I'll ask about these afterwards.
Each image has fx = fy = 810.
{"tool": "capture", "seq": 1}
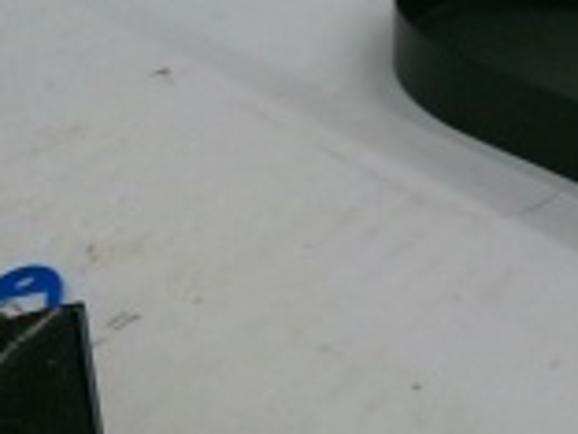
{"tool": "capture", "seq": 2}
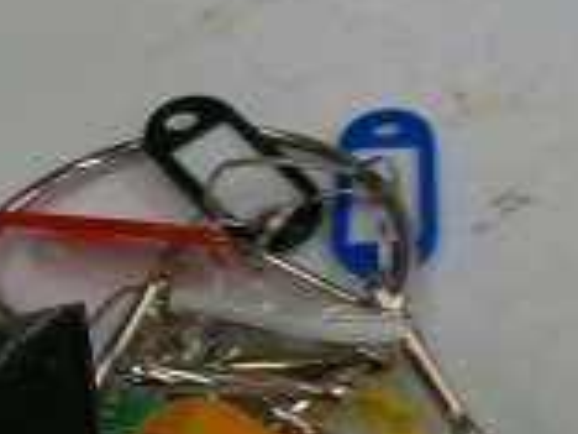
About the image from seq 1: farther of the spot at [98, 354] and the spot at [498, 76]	the spot at [498, 76]
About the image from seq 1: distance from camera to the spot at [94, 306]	23.3 cm
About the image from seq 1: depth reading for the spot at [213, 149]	29.5 cm
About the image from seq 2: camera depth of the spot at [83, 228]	16.7 cm
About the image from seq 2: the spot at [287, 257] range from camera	16.3 cm
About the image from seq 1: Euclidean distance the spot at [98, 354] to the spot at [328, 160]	10.8 cm
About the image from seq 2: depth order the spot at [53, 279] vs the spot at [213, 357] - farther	the spot at [53, 279]
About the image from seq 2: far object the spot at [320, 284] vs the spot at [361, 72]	the spot at [361, 72]
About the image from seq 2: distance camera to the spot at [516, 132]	18.4 cm
